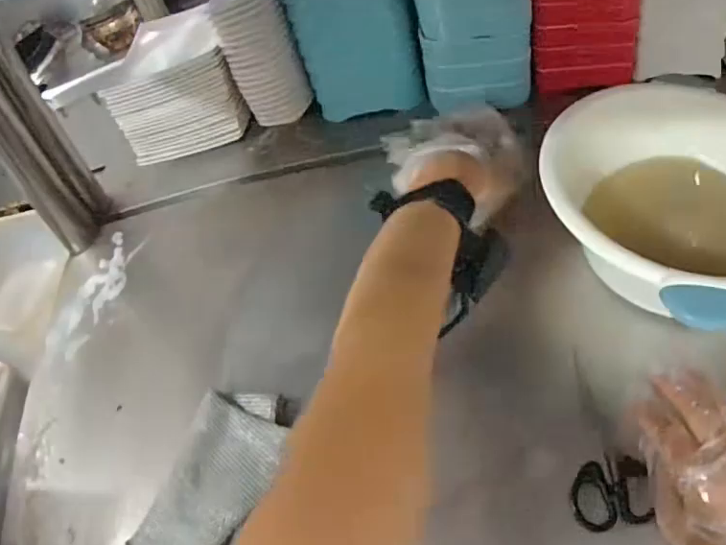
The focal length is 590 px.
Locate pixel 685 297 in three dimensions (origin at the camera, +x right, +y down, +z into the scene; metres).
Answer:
(0.215, 0.012, 0.354)

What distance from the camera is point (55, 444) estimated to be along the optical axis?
511 mm

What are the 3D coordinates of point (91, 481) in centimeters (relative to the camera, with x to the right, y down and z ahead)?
(-25.9, 17.9, 48.0)

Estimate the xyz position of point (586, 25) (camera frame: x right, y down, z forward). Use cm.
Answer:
(23.8, -29.1, 59.7)

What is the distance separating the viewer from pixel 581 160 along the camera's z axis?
1.710ft

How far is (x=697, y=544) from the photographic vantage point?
0.979 ft

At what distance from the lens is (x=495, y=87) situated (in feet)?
2.166

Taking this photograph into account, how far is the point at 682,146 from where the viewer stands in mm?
492

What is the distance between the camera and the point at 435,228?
1.196ft

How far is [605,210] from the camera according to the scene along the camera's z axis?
0.503 meters

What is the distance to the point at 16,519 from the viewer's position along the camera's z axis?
473 mm

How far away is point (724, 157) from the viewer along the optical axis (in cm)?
47.3
